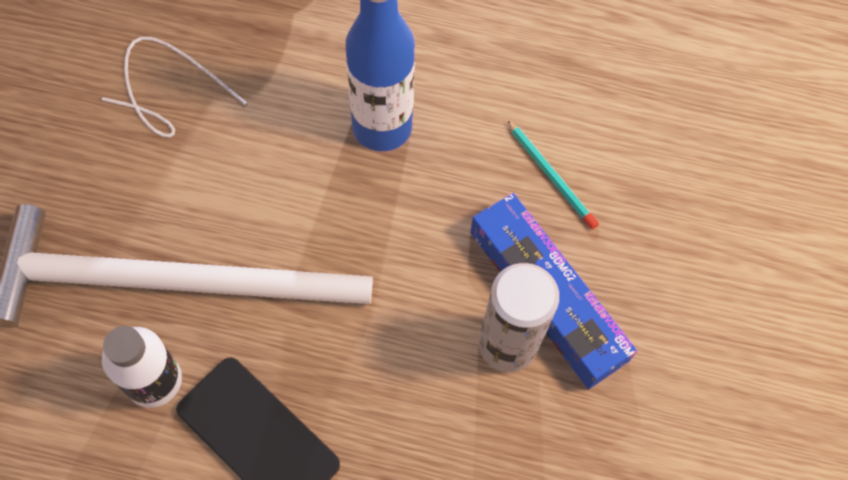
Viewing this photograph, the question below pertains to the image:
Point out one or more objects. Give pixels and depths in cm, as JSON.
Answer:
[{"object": "box", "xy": [578, 305], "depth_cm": 84.6}, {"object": "pencil", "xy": [554, 176], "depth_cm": 92.8}]

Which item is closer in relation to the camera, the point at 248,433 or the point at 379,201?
the point at 248,433

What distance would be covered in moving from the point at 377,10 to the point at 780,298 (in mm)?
456

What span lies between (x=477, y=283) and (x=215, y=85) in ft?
1.10

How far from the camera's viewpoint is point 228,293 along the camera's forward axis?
86.8 cm

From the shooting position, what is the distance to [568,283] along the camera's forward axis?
0.85 m

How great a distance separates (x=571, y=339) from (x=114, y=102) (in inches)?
19.83

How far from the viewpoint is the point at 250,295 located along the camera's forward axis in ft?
2.86

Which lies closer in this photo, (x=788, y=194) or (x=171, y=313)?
(x=171, y=313)

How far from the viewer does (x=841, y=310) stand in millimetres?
890

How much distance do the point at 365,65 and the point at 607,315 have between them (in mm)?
301

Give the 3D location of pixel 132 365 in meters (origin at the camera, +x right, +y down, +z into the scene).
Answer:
(-0.229, 0.099, 0.758)

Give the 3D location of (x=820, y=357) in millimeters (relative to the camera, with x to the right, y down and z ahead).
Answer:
(359, 106, 871)

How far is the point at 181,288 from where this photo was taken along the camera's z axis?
86.5 cm

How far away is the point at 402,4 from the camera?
3.333 ft

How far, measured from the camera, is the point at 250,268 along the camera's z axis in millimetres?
870

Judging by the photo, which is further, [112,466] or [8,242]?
[8,242]

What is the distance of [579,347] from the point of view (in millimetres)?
831
